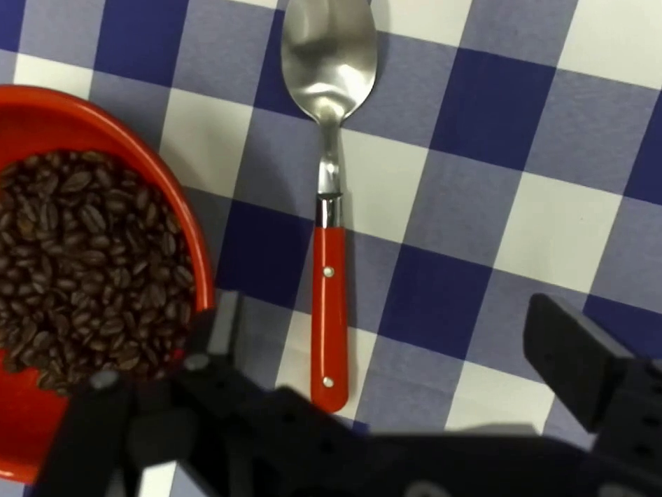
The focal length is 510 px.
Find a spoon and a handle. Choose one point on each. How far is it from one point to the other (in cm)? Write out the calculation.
Spoon: pixel (328, 46), depth ≈ 21.5 cm
Handle: pixel (328, 310), depth ≈ 22.7 cm
Gap in the image plane ≈ 11.2 cm
Depth gap = 22.7 − 21.5 = 1.2 cm
Straight-line distance = √(gap in the image plane² + depth gap²) = √(11.2² + 1.2²) = 11.3 cm
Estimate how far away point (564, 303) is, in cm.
15.1
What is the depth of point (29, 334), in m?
0.24
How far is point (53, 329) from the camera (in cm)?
24.9
